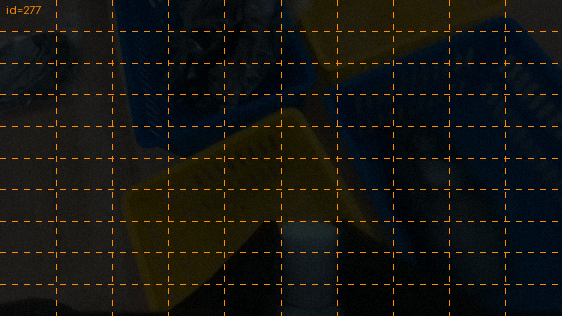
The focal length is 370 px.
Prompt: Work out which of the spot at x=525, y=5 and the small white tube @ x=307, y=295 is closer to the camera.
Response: the small white tube @ x=307, y=295

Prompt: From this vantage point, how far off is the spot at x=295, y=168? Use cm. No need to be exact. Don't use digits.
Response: twenty-five centimetres

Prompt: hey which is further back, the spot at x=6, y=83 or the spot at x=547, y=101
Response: the spot at x=6, y=83

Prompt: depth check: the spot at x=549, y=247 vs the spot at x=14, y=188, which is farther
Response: the spot at x=14, y=188

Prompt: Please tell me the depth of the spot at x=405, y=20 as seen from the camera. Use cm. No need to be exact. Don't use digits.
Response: twenty-nine centimetres

